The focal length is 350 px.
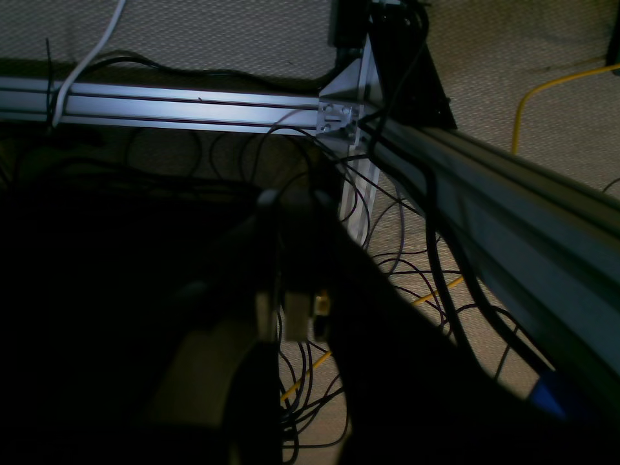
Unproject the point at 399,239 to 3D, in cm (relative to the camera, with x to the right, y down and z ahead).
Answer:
(18.1, 1.4, 73.1)

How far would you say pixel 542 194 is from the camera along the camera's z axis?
0.199m

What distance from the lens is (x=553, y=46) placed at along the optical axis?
0.634m

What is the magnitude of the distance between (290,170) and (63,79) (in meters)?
0.402

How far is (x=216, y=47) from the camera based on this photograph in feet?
1.815

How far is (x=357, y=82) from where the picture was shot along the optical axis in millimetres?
544

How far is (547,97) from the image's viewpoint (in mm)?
672

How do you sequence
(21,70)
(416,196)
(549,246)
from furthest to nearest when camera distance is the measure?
(21,70) > (416,196) > (549,246)

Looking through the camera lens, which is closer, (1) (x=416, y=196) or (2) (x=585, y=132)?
(1) (x=416, y=196)

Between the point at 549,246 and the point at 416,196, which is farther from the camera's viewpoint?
the point at 416,196

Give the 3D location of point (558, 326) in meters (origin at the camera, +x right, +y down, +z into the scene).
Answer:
(0.117, 0.044, 0.170)

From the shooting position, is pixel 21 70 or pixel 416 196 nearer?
pixel 416 196

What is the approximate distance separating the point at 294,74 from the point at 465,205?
0.432 meters

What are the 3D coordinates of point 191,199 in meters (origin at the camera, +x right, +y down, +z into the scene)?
(-0.221, -0.060, 0.643)

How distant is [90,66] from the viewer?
0.542 metres

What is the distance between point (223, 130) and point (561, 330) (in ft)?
1.705

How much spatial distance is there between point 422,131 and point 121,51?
490 millimetres

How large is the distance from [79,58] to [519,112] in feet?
2.529

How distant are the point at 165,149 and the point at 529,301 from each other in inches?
23.92

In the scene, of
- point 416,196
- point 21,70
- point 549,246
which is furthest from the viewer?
point 21,70

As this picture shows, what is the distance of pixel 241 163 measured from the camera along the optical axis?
2.127ft

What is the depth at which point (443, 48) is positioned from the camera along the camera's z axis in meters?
0.617

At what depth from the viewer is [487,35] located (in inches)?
24.25
